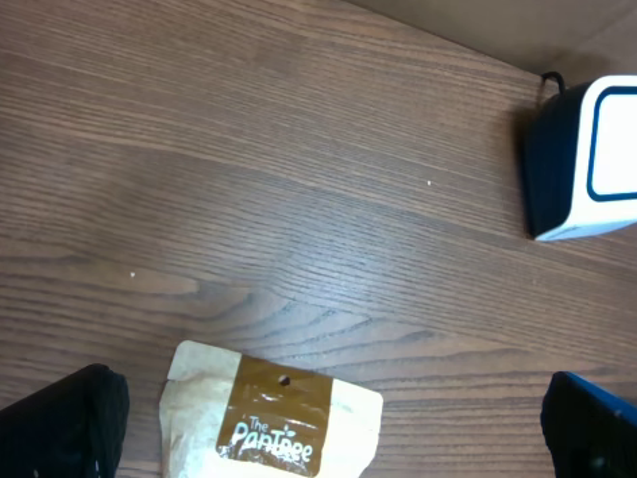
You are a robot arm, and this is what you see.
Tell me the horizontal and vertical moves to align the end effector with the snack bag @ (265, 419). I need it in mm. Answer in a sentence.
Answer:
Move the gripper 43 millimetres left and 161 millimetres down.
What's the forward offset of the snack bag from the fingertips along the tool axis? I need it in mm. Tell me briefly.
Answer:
133 millimetres.
